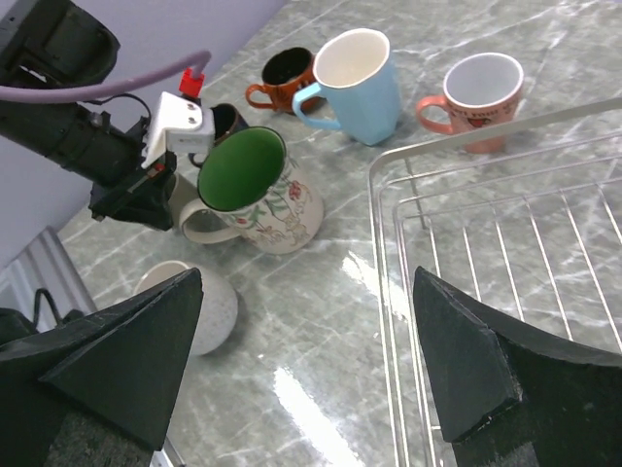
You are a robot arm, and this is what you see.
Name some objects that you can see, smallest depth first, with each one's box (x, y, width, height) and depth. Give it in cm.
- white metal dish rack: [368, 97, 254, 369], 37.5 cm
- pink mug: [416, 53, 108, 101], 38.6 cm
- white cup: [133, 261, 105, 94], 38.6 cm
- light blue mug: [293, 28, 107, 118], 42.3 cm
- green floral mug: [180, 126, 144, 128], 44.4 cm
- brown mug: [245, 47, 76, 67], 54.4 cm

